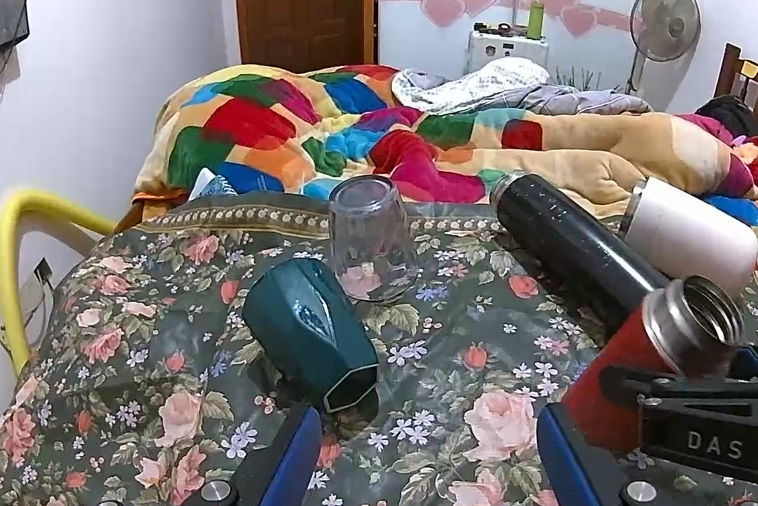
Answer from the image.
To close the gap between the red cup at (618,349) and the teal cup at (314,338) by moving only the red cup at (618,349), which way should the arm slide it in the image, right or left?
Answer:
left
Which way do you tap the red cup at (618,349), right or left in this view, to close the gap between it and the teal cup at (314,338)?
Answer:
left
